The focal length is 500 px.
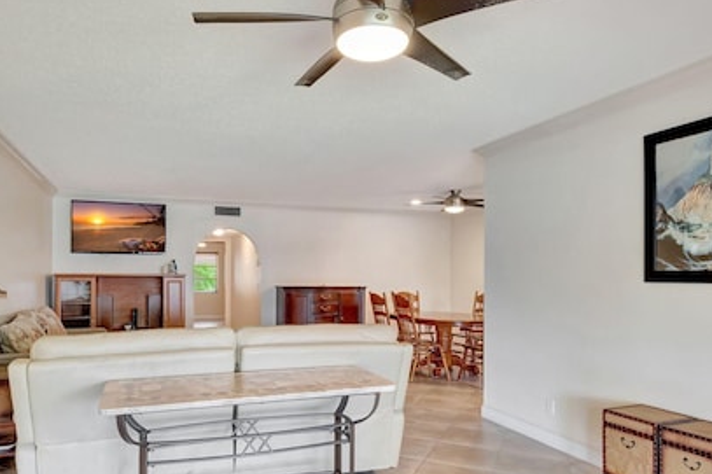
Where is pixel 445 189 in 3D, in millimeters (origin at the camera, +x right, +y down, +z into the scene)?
(1141, -593, 6693)

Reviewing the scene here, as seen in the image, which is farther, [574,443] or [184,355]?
[574,443]

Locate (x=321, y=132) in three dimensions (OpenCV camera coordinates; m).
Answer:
(-0.29, -0.83, 4.11)

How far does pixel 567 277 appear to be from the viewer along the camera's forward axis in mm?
3786

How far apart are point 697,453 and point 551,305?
1533 millimetres

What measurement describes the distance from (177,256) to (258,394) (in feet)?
19.4

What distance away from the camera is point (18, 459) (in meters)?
2.27

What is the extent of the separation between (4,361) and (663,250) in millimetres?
4382

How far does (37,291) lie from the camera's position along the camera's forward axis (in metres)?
5.86

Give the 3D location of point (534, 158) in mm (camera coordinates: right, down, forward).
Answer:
(1411, -613, 4170)

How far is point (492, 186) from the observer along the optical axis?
464 cm

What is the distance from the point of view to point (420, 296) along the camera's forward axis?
886 cm

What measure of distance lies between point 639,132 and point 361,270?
18.6 ft

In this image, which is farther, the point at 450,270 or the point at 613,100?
the point at 450,270

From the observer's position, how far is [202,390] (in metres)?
2.14

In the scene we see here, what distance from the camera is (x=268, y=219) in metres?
8.07

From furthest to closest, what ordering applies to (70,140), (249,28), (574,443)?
(70,140), (574,443), (249,28)

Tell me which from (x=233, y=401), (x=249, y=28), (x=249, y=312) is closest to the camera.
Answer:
(x=233, y=401)

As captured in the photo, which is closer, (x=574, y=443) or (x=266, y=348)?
(x=266, y=348)

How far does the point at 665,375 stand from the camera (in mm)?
3032

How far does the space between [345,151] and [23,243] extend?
3543mm

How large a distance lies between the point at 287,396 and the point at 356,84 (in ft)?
6.40

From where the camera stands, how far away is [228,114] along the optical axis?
12.0 ft
